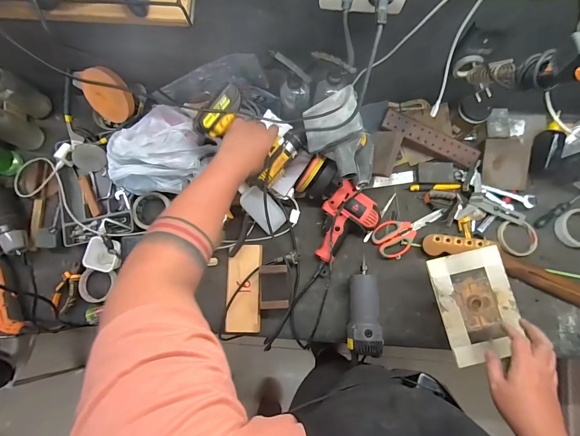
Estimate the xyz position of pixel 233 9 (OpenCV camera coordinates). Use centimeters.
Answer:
(-10.9, -40.3, 58.0)

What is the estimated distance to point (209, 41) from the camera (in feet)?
2.050

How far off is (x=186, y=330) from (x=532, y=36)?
0.664m

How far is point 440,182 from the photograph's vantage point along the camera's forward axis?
72.0 cm

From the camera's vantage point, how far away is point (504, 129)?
700mm

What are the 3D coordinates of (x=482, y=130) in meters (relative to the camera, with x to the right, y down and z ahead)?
(0.474, -0.216, 0.737)

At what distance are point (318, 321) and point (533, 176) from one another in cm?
62.1

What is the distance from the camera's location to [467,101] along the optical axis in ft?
2.329

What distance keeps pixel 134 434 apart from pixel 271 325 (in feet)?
1.790

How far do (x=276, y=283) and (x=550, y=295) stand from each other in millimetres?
633

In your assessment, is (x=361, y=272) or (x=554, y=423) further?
(x=361, y=272)

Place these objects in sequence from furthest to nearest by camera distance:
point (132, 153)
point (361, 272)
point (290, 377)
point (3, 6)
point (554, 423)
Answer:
1. point (290, 377)
2. point (361, 272)
3. point (132, 153)
4. point (554, 423)
5. point (3, 6)

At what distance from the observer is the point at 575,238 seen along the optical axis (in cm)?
69.4

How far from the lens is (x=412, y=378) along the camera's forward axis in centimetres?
52.9

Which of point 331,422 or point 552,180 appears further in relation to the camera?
point 552,180

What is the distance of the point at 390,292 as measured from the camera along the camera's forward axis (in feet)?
2.356

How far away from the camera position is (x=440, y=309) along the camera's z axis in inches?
23.64

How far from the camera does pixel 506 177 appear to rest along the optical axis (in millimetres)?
717

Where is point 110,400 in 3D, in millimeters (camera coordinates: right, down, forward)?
(-124, 126, 207)

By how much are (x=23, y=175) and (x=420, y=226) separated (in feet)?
3.360

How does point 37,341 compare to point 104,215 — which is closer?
point 104,215

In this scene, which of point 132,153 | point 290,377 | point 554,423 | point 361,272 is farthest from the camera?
point 290,377

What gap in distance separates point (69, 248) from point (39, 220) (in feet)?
0.406
